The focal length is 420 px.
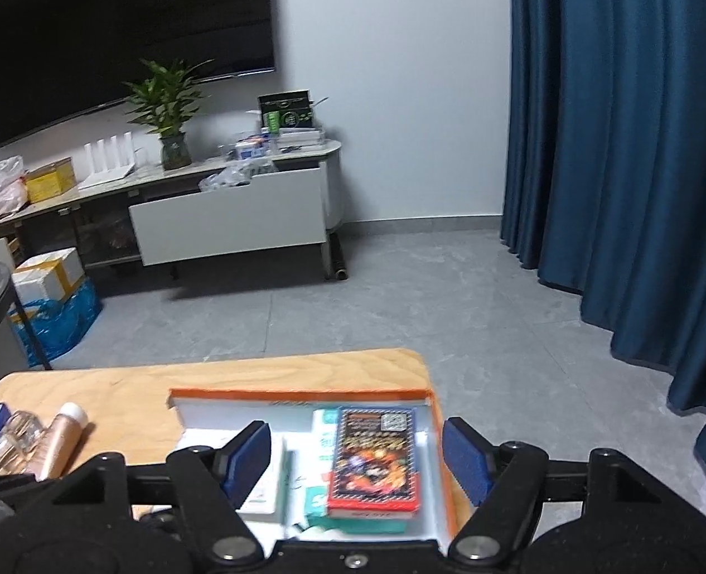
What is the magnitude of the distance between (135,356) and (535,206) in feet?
4.579

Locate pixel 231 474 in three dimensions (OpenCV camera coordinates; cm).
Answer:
(-3.0, 4.6, 9.2)

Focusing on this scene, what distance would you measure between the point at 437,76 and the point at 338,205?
2.132 ft

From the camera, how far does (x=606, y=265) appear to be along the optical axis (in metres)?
1.036

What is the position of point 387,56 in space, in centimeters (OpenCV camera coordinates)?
(12.8, -88.0, 140.1)

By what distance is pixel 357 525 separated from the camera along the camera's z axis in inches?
9.11

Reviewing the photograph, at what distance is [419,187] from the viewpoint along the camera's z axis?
1.680 meters

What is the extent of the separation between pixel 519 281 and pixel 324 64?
1071 mm

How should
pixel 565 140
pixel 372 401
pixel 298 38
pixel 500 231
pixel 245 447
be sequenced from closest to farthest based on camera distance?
pixel 245 447 < pixel 372 401 < pixel 565 140 < pixel 298 38 < pixel 500 231

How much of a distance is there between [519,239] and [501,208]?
11.16 inches

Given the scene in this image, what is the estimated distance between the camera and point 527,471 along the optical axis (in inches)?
3.01

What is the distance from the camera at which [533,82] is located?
3.988 ft

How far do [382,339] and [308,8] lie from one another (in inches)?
48.42

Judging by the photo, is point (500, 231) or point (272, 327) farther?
point (500, 231)

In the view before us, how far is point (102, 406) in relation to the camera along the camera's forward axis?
1.245ft

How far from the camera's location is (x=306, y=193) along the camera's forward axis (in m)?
1.191

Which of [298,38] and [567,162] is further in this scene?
[298,38]

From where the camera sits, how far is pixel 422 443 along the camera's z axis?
0.315 meters

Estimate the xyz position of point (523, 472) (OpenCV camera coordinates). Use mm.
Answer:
(36, 39, 76)

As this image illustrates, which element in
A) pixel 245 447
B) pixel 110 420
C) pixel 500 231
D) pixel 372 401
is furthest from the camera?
pixel 500 231

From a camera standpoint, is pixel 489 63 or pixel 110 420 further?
pixel 489 63

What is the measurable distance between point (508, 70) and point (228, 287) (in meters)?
1.359

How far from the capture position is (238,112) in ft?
4.863
